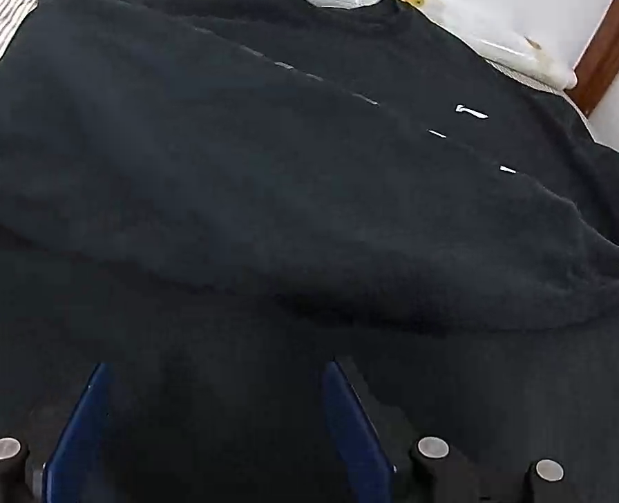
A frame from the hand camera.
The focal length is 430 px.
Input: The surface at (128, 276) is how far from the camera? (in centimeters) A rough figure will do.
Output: 17 cm.
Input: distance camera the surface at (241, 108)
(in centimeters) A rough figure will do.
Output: 25 cm.
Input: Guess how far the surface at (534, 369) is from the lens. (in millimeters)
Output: 208 mm.
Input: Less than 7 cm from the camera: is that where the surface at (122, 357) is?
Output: No.
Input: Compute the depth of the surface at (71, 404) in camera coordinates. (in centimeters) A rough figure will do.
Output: 8 cm.
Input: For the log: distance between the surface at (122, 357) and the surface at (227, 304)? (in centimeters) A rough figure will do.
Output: 5 cm.
